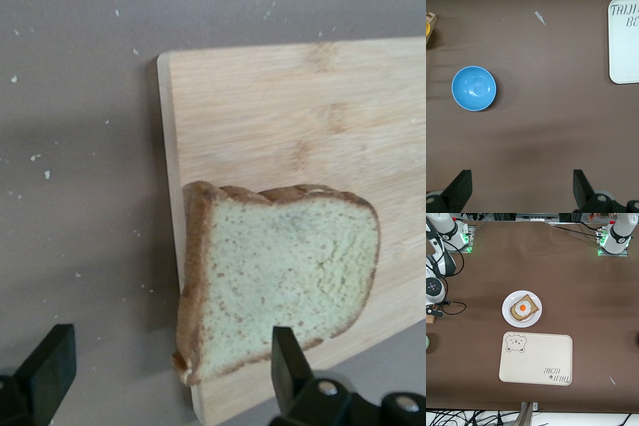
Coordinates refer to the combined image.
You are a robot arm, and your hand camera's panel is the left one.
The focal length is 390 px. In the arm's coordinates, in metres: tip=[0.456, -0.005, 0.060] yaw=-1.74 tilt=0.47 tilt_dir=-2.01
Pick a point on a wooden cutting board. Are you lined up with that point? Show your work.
Wooden cutting board: at (321, 124)
Where the gripper would land: (129, 278)
Offset right in the picture ≈ 0.120 m
Offset up in the picture ≈ 0.082 m
Picture right, in the arm's axes = (cos(yaw), sin(yaw)) = (cos(-1.74), sin(-1.74)) = (-0.168, -0.986)
Picture up, in the arm's axes = (-sin(yaw), cos(yaw)) = (0.986, -0.168)
Move = offset right * picture right + offset up * picture up = 0.120 * (-0.168, -0.986) + 0.082 * (0.986, -0.168) = (0.061, -0.132) m
Target = tip + move = (0.456, -0.005) + (0.061, -0.132) = (0.517, -0.137) m
Length of the move = sqrt(0.061^2 + (-0.132)^2) = 0.145 m
Lined up (within 0.02 m)? 0.145 >= 0.02, so no
